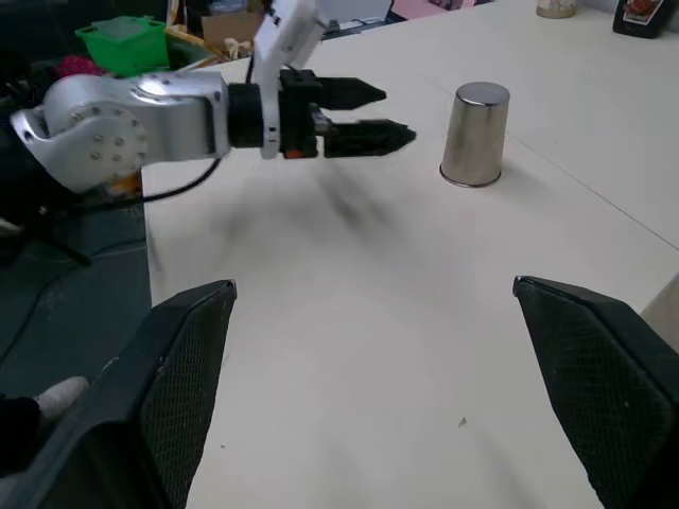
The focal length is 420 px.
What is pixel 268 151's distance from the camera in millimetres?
316

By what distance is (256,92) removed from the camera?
298mm

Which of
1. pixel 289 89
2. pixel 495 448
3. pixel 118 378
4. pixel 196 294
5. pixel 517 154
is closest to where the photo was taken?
pixel 118 378

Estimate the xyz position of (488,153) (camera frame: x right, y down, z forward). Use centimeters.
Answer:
(13.6, -8.9, 36.6)

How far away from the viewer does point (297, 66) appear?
0.952 ft

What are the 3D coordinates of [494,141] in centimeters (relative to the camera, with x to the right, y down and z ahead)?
(14.0, -9.8, 36.1)

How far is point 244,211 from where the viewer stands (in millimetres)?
383

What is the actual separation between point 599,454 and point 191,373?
72 mm

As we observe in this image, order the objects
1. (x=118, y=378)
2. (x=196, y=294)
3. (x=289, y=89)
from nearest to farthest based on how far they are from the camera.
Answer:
(x=118, y=378)
(x=196, y=294)
(x=289, y=89)

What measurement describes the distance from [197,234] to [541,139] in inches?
14.26

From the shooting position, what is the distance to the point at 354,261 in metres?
0.332

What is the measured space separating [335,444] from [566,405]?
0.575 feet

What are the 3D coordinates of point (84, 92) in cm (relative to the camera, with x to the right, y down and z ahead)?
(-15.6, -10.1, 25.8)

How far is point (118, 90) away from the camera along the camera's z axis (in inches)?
10.65

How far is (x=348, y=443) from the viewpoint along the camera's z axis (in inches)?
9.12

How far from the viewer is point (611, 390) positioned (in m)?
0.068

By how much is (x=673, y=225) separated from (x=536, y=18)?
52.8cm

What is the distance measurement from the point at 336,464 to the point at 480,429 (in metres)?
0.082

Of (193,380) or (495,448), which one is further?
(495,448)

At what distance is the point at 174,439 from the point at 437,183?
1.206 ft

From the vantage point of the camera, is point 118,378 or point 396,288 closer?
point 118,378

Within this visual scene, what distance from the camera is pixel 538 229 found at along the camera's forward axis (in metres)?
0.348
